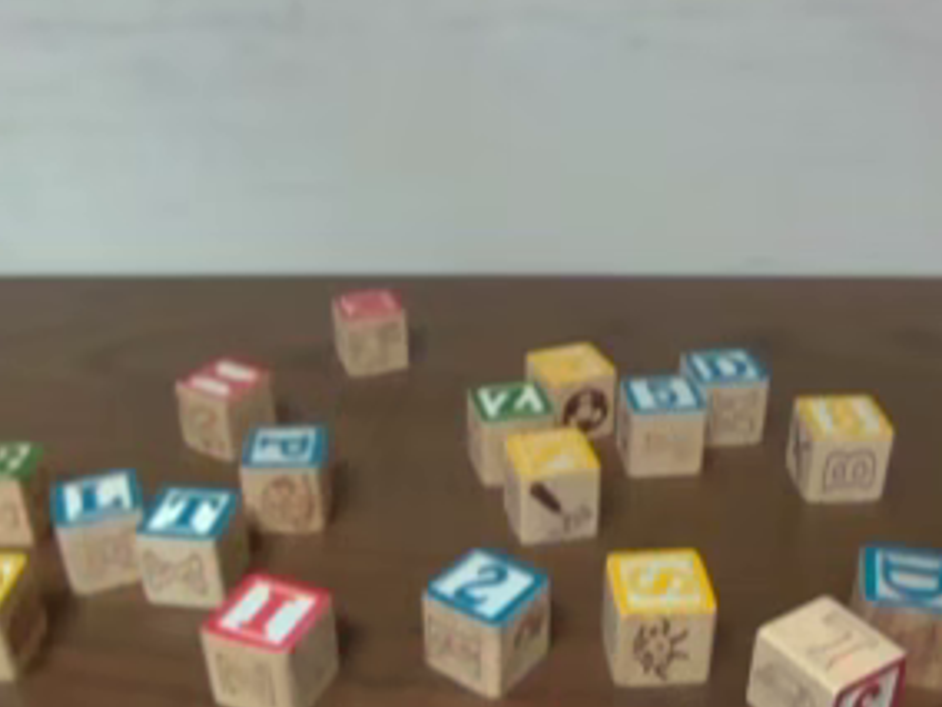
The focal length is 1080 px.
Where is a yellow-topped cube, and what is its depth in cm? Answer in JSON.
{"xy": [658, 602], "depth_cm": 32.3}
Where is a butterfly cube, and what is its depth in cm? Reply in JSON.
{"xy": [827, 665], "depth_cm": 29.7}
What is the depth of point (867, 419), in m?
0.411
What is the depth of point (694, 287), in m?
0.594
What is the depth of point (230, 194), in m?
0.609
